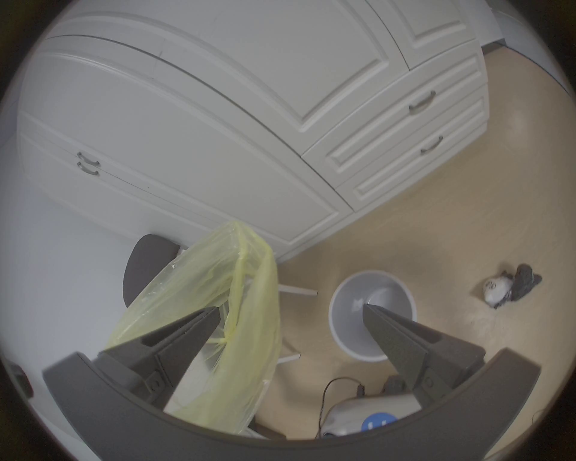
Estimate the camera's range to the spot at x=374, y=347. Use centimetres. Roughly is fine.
Roughly 34 centimetres.
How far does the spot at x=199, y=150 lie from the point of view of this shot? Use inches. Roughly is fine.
Estimated at 14 inches.
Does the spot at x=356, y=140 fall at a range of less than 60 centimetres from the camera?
Yes.
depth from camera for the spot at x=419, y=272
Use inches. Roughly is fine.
Close to 17 inches.
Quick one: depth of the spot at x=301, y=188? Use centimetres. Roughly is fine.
51 centimetres.
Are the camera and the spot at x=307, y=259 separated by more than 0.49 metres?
Yes.
